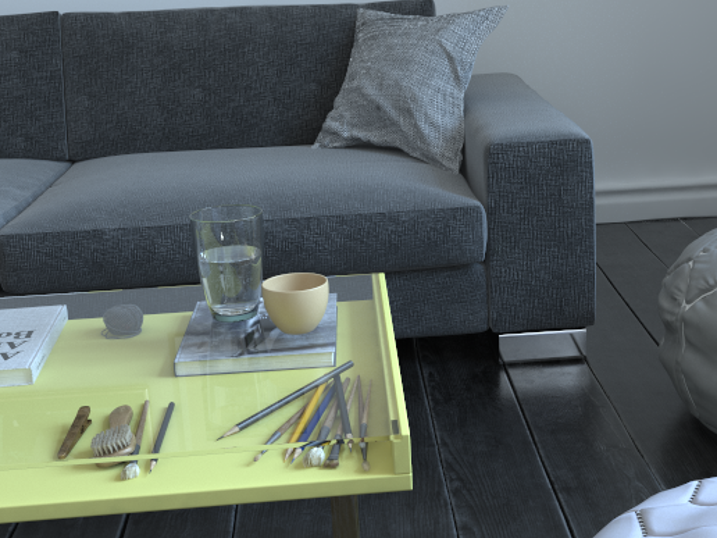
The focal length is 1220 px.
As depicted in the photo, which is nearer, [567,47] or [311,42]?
[311,42]

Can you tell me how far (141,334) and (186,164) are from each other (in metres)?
8.37

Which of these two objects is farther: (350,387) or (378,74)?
(350,387)

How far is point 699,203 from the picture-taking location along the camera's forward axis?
3628mm

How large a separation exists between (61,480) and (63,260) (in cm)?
113

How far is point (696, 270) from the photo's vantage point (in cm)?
210

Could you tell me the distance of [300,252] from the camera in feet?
7.94

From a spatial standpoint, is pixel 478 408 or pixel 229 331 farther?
pixel 229 331

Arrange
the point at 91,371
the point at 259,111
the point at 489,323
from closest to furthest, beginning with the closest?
the point at 489,323, the point at 259,111, the point at 91,371

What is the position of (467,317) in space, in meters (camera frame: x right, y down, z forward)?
(0.23, 0.10, 2.51)

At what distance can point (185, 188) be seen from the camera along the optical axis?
256cm

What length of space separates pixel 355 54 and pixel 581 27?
84 centimetres

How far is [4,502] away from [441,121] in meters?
1.68

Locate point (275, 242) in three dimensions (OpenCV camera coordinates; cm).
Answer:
(-16, -5, 242)

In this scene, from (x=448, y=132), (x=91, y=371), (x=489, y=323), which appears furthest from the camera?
(x=91, y=371)

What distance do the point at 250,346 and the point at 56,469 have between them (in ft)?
32.1

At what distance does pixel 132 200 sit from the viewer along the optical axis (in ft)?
8.24

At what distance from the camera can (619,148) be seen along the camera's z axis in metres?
3.60

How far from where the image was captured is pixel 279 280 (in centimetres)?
165

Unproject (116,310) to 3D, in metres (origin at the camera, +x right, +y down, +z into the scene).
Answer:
(-2.11, 0.36, 10.95)

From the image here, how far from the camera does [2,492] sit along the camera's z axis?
52.2 inches

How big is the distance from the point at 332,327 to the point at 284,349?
488 mm

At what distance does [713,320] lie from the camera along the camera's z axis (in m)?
2.00
